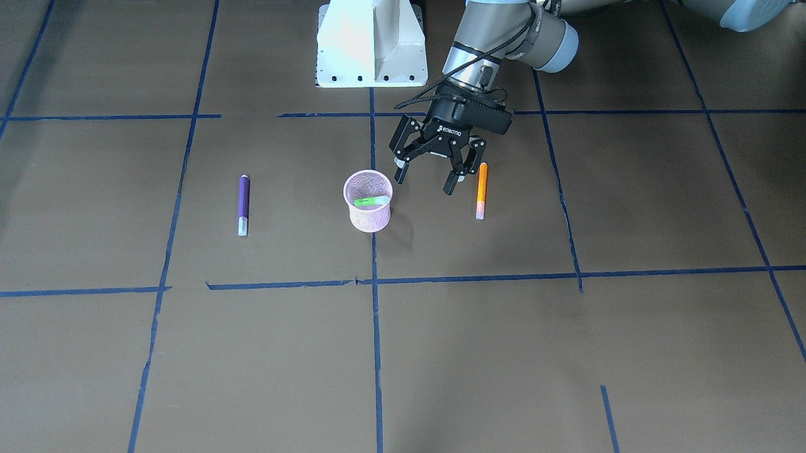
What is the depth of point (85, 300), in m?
0.80
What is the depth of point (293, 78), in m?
1.02
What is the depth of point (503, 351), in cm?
78.9
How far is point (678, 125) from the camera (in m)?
1.02
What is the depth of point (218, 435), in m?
0.72
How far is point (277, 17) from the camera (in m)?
1.11
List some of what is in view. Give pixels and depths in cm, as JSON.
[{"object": "orange highlighter pen", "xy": [483, 170], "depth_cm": 93.8}, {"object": "pink mesh pen holder", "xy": [367, 192], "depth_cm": 89.6}, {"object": "purple highlighter pen", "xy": [244, 180], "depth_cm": 90.2}]
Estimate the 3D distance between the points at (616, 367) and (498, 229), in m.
0.33
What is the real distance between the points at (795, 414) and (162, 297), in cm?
115.6
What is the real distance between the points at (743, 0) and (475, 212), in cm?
55.5
